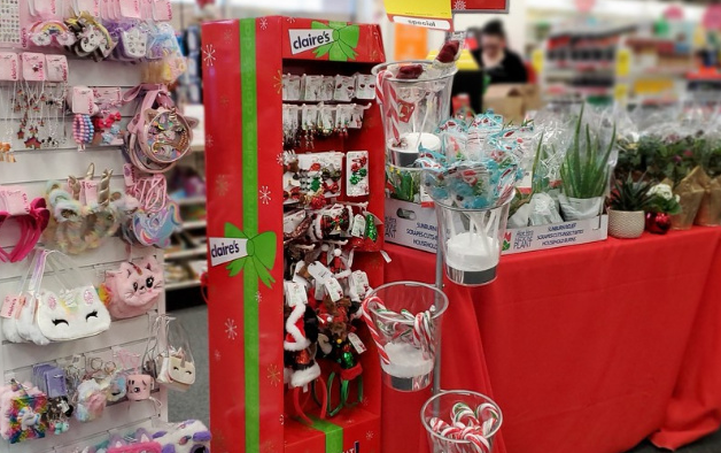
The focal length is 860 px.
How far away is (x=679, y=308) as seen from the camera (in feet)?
11.5

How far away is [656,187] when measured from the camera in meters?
3.42

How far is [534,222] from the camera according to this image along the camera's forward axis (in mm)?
3040

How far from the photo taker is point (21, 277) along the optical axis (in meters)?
2.48

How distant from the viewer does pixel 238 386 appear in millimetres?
2843

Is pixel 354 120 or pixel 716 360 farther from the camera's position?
pixel 716 360

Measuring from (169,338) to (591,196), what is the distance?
1.60 meters

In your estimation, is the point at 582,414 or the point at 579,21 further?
the point at 579,21

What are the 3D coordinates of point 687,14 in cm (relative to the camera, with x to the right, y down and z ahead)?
(434, -281, 1159)

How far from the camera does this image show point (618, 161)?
3.60m

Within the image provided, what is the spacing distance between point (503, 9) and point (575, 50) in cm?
642

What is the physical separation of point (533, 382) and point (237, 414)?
1.03 metres

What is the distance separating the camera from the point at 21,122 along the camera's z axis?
2412 millimetres

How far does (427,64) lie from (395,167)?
0.30 metres

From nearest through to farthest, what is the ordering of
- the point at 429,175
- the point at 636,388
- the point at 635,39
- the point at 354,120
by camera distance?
the point at 429,175 < the point at 354,120 < the point at 636,388 < the point at 635,39

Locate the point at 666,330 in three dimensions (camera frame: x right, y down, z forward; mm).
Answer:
(1233, 419, 3466)

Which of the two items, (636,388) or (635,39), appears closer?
(636,388)

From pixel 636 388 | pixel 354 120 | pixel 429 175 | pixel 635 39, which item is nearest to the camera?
pixel 429 175

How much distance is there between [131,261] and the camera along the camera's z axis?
8.77 ft

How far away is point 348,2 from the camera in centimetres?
948

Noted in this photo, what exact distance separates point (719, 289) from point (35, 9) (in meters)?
2.84

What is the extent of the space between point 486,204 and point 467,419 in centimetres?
73

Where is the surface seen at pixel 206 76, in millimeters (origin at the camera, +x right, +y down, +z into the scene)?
(-496, -481, 2795)
